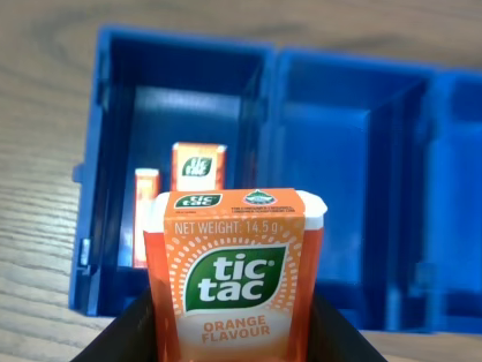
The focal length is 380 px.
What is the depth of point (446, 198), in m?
0.294
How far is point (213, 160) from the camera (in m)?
0.261
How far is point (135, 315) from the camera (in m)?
0.081
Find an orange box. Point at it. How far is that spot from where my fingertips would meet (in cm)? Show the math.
Where the fingertips would meet: at (227, 314), depth: about 9.6 cm
Orange box: at (232, 238), depth: about 7.5 cm
Ahead = object depth - fingertip depth = 7.5 - 9.6 = -2.1 cm
Right of the fingertips: about 0.1 cm
Down from the fingertips: about -2.3 cm
Total distance = sqrt(ahead^2 + right^2 + down^2) = sqrt((-2.1)^2 + 0.1^2 + (-2.3)^2) = 3.1 cm
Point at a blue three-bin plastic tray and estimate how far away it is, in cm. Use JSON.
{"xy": [439, 153], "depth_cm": 21.5}
